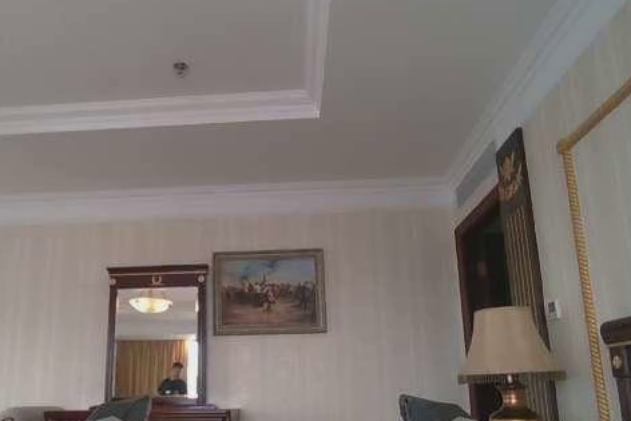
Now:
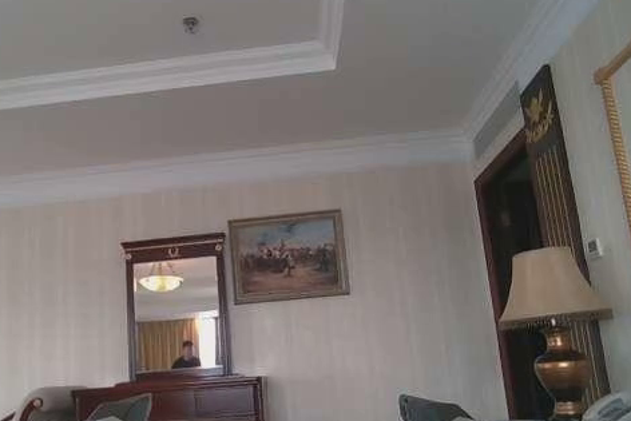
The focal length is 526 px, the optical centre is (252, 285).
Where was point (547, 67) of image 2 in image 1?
[519, 130]
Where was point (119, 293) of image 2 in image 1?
[101, 318]
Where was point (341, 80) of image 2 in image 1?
[326, 127]
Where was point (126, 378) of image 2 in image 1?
[101, 402]
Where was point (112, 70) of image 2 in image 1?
[105, 105]
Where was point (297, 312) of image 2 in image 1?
[274, 347]
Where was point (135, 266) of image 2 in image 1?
[119, 292]
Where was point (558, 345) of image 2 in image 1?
[512, 402]
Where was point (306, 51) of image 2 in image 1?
[292, 99]
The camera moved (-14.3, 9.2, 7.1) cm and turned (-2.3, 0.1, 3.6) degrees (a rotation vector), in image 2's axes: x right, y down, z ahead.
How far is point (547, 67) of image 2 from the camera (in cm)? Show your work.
Same point in image 1: (519, 130)
Lens distortion: small
Corrected for the turn = (519, 130) rotated by (2.3, -0.1, -3.6) degrees = (510, 90)
Disparity in x = 510 - 547 = -37 px
Pixels from centre = 510 - 252 = 258 px
Depth = (focal length * move right - pixels from centre * move ahead) / disparity = (526 * (-14.3) - 258 * 7.1) / (-37) = (-7521.8 - 1831.8) / (-37) = -9353.6 / (-37) = 252.8 cm
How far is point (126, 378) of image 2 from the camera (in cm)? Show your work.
Same point in image 1: (101, 402)
Lens distortion: small
Corrected for the turn = (101, 402) rotated by (2.3, -0.1, -3.6) degrees = (108, 389)
Disparity in x = 108 - 126 = -18 px
Pixels from centre = 108 - 252 = -144 px
Depth = (focal length * move right - pixels from centre * move ahead) / disparity = (526 * (-14.3) - (-144) * 7.1) / (-18) = (-7521.8 - (-1022.4)) / (-18) = -6499.4 / (-18) = 361.1 cm
